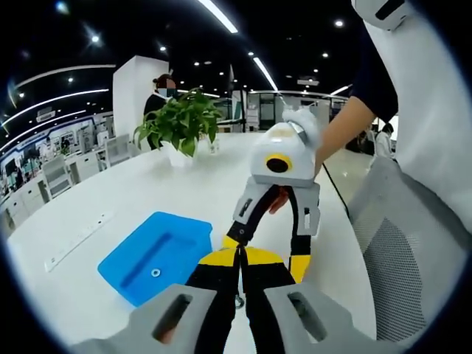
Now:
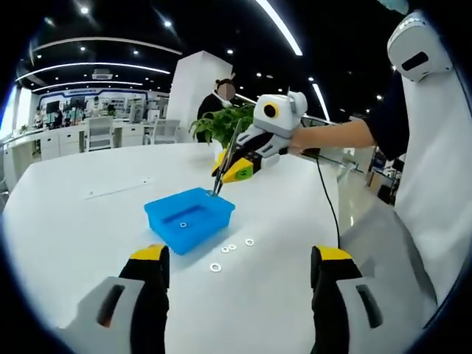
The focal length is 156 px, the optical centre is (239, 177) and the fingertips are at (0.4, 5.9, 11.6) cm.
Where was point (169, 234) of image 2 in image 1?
[141, 296]
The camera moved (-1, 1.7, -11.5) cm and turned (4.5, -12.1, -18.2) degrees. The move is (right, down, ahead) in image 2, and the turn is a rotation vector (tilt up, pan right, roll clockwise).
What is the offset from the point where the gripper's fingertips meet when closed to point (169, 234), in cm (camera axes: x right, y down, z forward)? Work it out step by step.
Same point in image 1: (141, 296)
Lens distortion: too large to triangulate
Depth by eye ≈ 22.6 cm
Right of the camera ≈ -11.4 cm
Down from the camera ≈ 9.4 cm
Offset = (right, down, depth) - fingertips = (-11.4, 9.4, 22.6) - (0.4, 5.9, 11.6) = (-11.8, 3.5, 11.0) cm
Between the fingers? no
